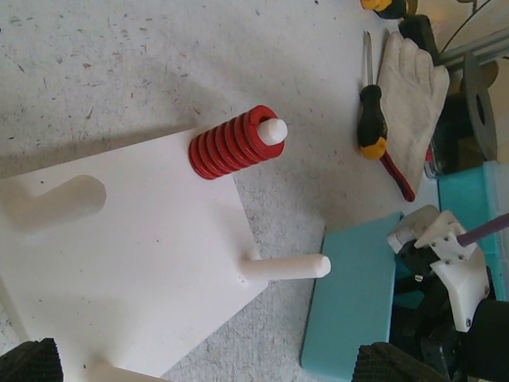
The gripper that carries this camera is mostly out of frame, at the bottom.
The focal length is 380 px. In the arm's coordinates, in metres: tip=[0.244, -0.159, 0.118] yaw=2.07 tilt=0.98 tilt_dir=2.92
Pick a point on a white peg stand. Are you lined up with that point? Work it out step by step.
White peg stand: at (116, 254)
Where the gripper would land if it went straight down: (56, 345)
Offset right in the image ≈ 0.027 m
Offset up in the image ≈ 0.043 m
Image right, in the arm's axes = (cos(yaw), sin(yaw)) = (cos(2.07), sin(2.07)) = (-0.479, 0.878)
Image up, in the arm's axes = (-sin(yaw), cos(yaw)) = (-0.878, -0.479)
Move = offset right * image right + offset up * image up = 0.027 * (-0.479, 0.878) + 0.043 * (-0.878, -0.479) = (-0.051, 0.003) m
Goal = tip + move = (0.244, -0.159) + (-0.051, 0.003) = (0.193, -0.156) m
Distance to move = sqrt((-0.051)^2 + 0.003^2) = 0.051 m
Lined up (within 0.02 m)? 0.051 >= 0.02, so no
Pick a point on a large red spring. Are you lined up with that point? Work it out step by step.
Large red spring: at (229, 147)
Where the gripper would land if it went straight down: (56, 345)
Offset right in the image ≈ 0.075 m
Offset up in the image ≈ 0.104 m
Image right, in the arm's axes = (cos(yaw), sin(yaw)) = (cos(2.07), sin(2.07)) = (-0.479, 0.878)
Image up, in the arm's axes = (-sin(yaw), cos(yaw)) = (-0.878, -0.479)
Move = offset right * image right + offset up * image up = 0.075 * (-0.479, 0.878) + 0.104 * (-0.878, -0.479) = (-0.127, 0.016) m
Goal = tip + move = (0.244, -0.159) + (-0.127, 0.016) = (0.117, -0.143) m
Distance to move = sqrt((-0.127)^2 + 0.016^2) = 0.128 m
Lined up (within 0.02 m)? 0.128 >= 0.02, so no
